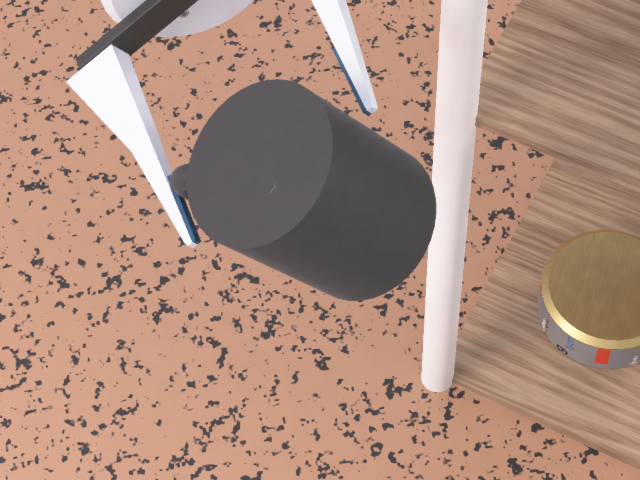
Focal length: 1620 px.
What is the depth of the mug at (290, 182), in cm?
65.7
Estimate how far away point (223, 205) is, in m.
0.621
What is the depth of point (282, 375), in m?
1.018
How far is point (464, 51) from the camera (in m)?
0.714
